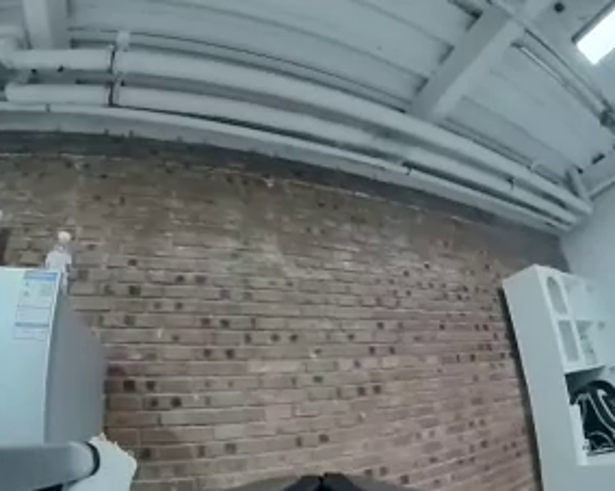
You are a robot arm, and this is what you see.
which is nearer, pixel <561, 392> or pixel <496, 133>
pixel <561, 392>

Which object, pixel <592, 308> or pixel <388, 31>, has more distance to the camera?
pixel <592, 308>

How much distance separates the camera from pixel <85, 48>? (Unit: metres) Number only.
1.11

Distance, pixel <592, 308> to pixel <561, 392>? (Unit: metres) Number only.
0.86

